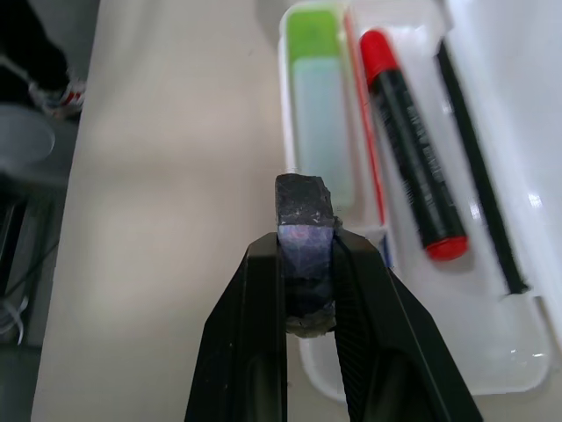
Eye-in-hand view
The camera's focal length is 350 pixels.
[request] The spot at pixel (277, 252): less than 50 millimetres from camera?
[reply] No.
[request] Okay, how far behind the spot at pixel (314, 92) does the spot at pixel (153, 13) sit?
[reply] 41 millimetres.
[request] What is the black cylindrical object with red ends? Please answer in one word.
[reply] Marker
[request] Which one's further back, the grey-purple stub at pixel (302, 231) or the spot at pixel (470, 208)?
[reply] The spot at pixel (470, 208).
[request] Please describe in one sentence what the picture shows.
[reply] A black gripper holds a small grey-purple object above a pale table, beside a white tray containing a black and red marker and other items.
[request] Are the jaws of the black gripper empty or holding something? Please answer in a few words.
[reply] Holding something
